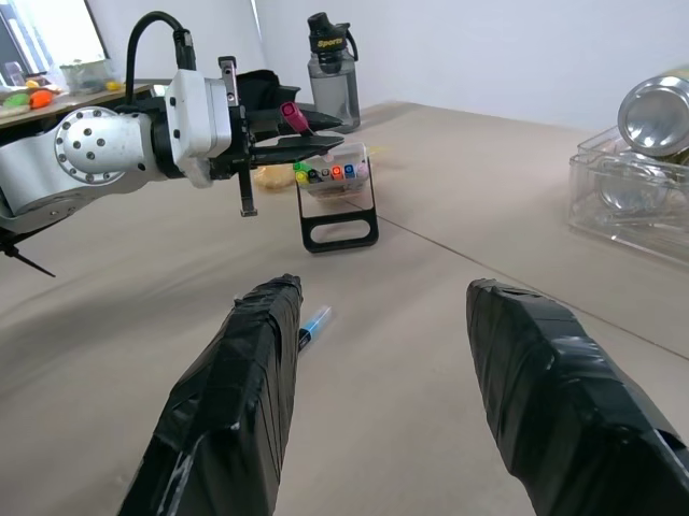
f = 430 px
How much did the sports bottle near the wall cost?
Can't tell from the photo.
Could you estimate how far the pen holder at [335, 198] is from the camera? (Unit: cm) No need to be exact.
45 cm
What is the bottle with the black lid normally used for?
It is normally used for carrying and drinking water or other beverages.
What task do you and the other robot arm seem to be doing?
Apparently putting markers into a case.
camera to pixel [317, 127] distance pls
(Unit: cm) No need to be exact.
35 cm
